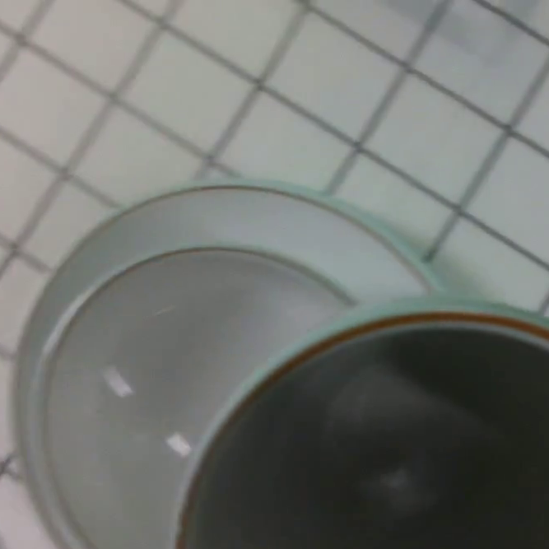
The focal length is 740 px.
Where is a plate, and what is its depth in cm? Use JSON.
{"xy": [222, 268], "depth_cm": 25.6}
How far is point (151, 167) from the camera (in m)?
0.307
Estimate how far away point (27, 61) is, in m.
0.315
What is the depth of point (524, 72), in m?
0.299
